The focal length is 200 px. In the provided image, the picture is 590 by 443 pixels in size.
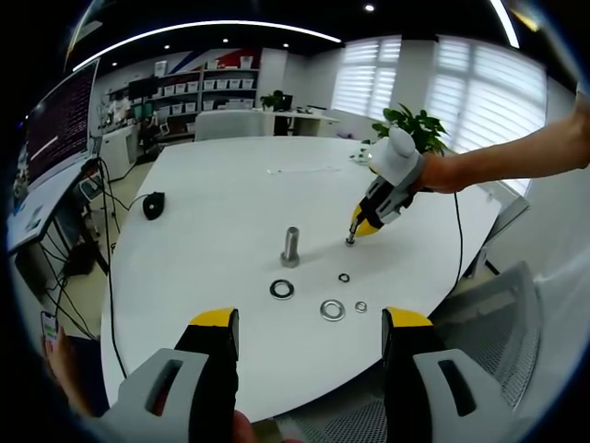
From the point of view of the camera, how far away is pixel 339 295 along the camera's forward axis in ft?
0.939

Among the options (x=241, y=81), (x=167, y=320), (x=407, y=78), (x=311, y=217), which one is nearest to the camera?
(x=167, y=320)

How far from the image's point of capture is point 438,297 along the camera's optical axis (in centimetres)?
29.2

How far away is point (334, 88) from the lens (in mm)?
3567

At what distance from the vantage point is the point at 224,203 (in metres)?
0.450

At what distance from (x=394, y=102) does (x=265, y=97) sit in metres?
2.089

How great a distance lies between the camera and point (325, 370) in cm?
18.9

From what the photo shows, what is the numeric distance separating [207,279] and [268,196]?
287mm

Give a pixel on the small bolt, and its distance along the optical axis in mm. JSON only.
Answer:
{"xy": [350, 241], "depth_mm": 381}

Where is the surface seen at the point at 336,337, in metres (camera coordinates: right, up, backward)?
(0.042, -0.150, -0.229)

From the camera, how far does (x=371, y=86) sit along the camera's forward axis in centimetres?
275.2

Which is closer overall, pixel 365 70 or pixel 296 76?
pixel 365 70

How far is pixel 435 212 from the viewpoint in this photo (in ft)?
1.943

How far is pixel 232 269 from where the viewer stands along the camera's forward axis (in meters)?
0.297

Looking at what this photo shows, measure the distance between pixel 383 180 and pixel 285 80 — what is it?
536.7 cm

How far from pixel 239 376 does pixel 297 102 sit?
5.673 meters

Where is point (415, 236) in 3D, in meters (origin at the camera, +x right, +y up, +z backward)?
(0.284, -0.029, -0.445)

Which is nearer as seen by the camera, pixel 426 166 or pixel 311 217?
pixel 426 166
